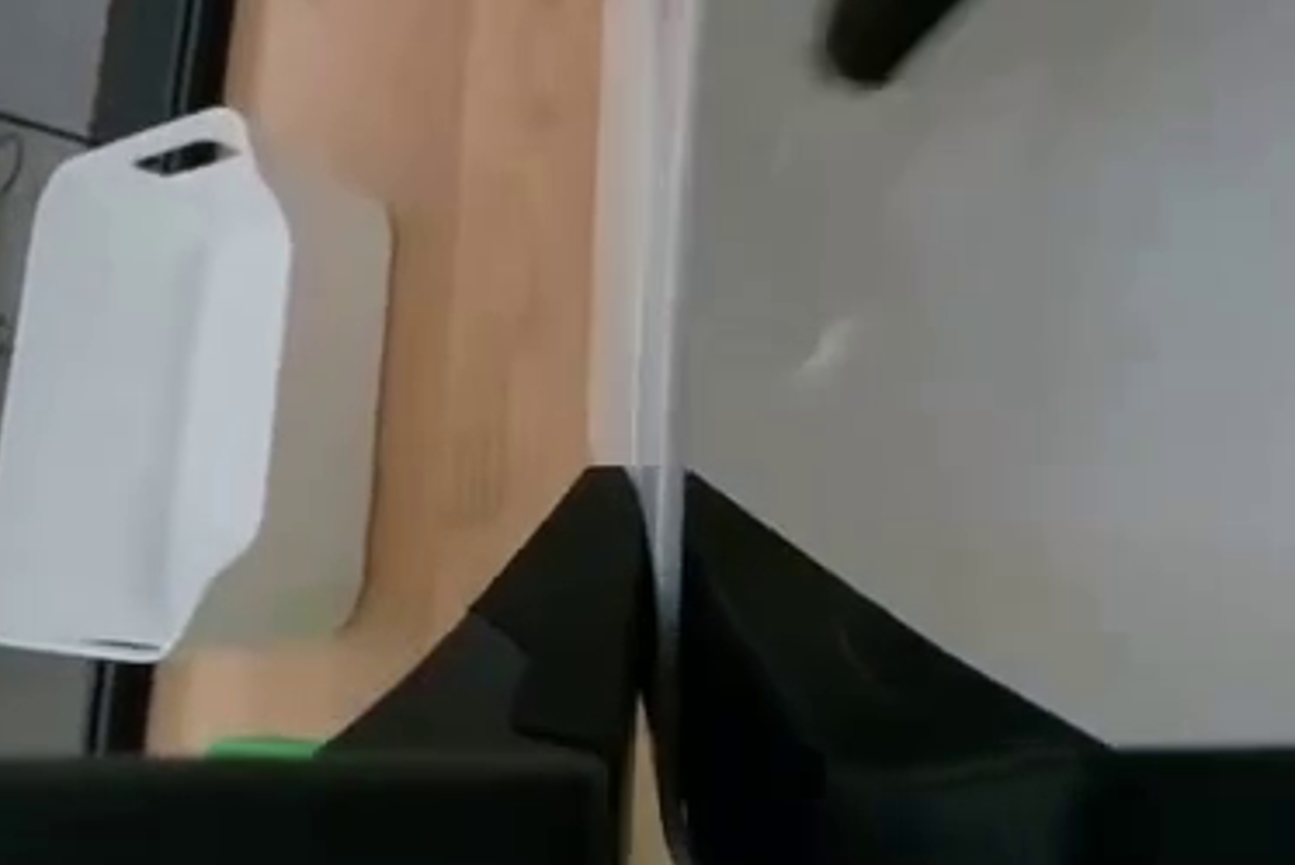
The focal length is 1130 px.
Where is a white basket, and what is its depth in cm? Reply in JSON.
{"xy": [189, 415], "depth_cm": 50.1}
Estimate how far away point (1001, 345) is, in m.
0.165
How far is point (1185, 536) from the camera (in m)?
0.168
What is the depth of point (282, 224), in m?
0.402
